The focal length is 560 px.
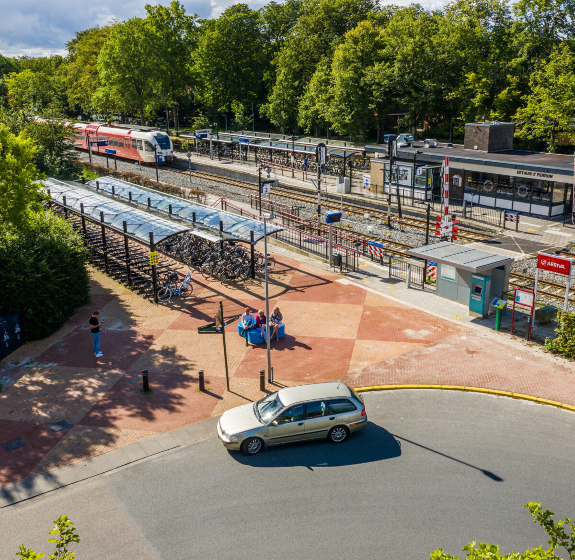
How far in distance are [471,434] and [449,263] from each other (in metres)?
9.01

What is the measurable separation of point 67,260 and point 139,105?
61.5 meters

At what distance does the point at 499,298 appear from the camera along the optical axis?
20953 mm

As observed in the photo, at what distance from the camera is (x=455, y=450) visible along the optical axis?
12.8 meters

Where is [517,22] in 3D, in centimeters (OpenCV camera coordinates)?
(2222, -2491, 5438)

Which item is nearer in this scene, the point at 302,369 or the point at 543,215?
the point at 302,369

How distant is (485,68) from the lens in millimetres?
52094

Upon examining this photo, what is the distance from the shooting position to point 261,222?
26.4m

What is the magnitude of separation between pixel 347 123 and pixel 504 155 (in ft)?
75.7

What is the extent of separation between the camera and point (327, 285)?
78.5 ft

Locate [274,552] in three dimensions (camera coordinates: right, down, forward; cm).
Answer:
(-23, 481, 995)

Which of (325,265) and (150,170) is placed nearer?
(325,265)

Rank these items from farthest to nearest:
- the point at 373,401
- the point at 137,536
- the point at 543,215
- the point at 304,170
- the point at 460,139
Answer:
the point at 460,139
the point at 304,170
the point at 543,215
the point at 373,401
the point at 137,536

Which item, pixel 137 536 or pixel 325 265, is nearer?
pixel 137 536

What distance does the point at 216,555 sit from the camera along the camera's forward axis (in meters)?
9.92

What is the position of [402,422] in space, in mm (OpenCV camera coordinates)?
(2898, 3584, 14164)

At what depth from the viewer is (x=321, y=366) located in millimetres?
17266

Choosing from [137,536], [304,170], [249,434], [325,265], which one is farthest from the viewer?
[304,170]

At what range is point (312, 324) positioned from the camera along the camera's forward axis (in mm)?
20203

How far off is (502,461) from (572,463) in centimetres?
150

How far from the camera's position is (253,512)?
10.9 m

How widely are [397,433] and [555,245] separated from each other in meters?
19.4

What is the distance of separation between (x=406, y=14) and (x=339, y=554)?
62.9 m
